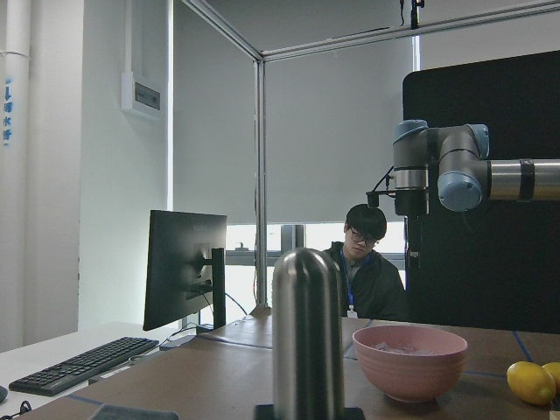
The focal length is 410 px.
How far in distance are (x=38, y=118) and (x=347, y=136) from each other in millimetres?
1842

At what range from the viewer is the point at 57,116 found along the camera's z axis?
233.8 cm

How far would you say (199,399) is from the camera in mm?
709

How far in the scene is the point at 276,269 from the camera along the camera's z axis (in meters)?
0.130

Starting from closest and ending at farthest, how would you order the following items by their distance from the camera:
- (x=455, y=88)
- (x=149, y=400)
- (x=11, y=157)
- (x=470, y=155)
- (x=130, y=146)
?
1. (x=149, y=400)
2. (x=470, y=155)
3. (x=455, y=88)
4. (x=11, y=157)
5. (x=130, y=146)

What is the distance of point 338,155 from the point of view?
98.99 inches

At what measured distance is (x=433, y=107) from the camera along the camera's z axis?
7.239 feet

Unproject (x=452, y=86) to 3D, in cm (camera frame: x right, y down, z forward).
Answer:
(92.1, -67.5, 217.4)

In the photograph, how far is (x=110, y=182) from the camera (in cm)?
248.3

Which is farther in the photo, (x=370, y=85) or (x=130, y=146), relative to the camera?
(x=130, y=146)

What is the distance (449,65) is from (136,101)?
1923 millimetres

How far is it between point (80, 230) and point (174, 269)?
4.467 ft

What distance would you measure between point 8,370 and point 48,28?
6.732ft

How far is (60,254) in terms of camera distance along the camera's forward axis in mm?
2305

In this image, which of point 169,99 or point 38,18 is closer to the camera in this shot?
point 38,18

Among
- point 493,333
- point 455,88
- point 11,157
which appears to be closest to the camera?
point 493,333

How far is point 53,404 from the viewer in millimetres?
692

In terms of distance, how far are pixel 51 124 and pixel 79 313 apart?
1.095m

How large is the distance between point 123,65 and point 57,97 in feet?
1.564

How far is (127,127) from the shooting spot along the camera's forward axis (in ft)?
8.613

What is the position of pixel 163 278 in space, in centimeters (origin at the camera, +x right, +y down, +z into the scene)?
(-32.2, 18.3, 112.0)

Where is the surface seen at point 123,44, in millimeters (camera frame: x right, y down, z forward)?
(-1004, -1078, 2605)
